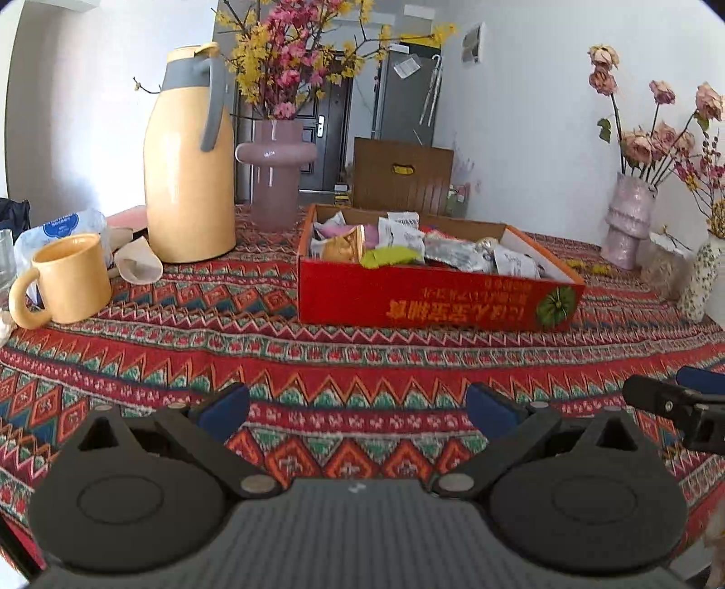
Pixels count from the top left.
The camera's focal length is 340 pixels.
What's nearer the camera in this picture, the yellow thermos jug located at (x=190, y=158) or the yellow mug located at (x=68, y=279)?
The yellow mug
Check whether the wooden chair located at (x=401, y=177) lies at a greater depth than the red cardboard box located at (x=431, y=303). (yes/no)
Yes
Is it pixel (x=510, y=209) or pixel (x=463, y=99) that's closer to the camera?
Pixel (x=510, y=209)
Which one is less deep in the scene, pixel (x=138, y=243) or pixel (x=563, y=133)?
Pixel (x=138, y=243)
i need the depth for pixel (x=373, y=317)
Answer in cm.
About 32.8 centimeters
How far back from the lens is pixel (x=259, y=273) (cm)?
About 41.7 centimeters
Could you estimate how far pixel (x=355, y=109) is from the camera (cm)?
About 415.0 centimeters
